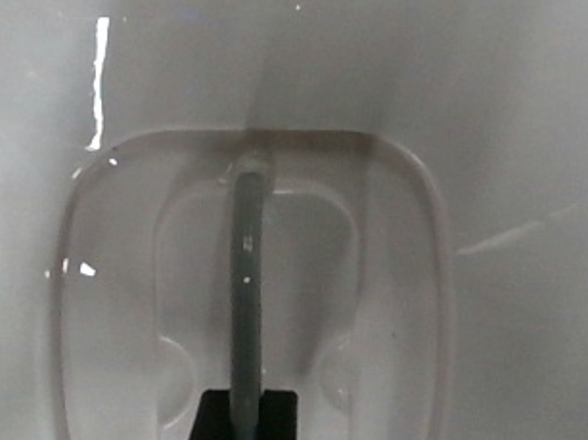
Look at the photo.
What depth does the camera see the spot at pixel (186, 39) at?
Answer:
Maybe 18.1 centimeters.
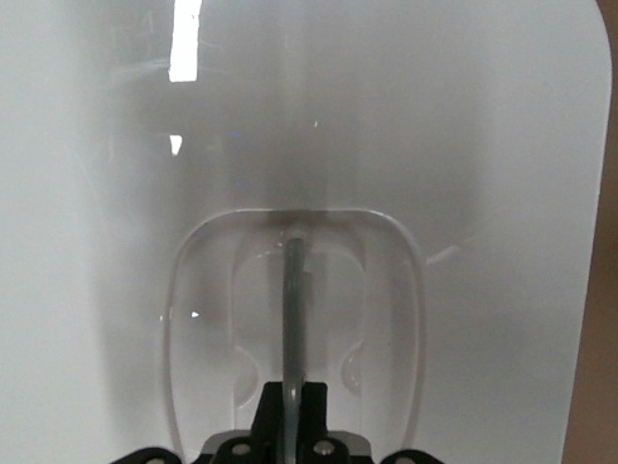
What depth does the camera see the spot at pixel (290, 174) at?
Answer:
Maybe 18.3 centimeters.
